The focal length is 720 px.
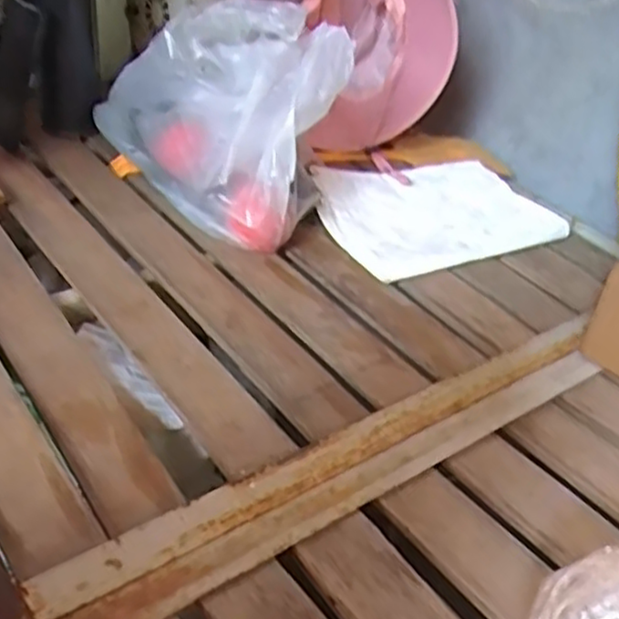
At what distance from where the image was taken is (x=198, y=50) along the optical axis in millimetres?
806

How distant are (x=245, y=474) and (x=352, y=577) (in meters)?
0.11

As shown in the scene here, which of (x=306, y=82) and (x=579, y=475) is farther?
(x=306, y=82)

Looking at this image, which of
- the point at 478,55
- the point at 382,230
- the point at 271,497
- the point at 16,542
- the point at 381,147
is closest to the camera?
the point at 16,542

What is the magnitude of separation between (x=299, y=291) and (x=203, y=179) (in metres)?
0.16

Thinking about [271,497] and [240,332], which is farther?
[240,332]

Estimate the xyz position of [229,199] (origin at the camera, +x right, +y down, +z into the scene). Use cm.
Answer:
(-8.4, -11.5, 75.5)

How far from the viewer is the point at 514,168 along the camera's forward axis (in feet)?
3.67

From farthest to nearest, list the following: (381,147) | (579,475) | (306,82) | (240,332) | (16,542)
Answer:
(381,147) > (306,82) > (240,332) > (579,475) > (16,542)

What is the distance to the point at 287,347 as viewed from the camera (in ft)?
2.14

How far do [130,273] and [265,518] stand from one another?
311mm

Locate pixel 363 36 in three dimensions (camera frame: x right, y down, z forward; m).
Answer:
(0.086, -0.438, 1.172)

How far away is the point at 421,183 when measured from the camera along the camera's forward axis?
945 millimetres

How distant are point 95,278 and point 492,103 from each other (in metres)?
0.72

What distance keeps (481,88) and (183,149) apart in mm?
585

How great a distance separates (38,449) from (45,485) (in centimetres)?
4.0

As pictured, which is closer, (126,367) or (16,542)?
(16,542)

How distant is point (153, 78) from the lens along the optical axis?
88.1 cm

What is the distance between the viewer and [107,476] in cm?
51.6

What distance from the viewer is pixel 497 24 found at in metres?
1.13

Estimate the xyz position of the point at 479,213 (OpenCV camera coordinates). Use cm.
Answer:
(21.0, -11.8, 89.3)

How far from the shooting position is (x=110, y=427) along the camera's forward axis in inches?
21.58

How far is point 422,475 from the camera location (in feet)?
1.79
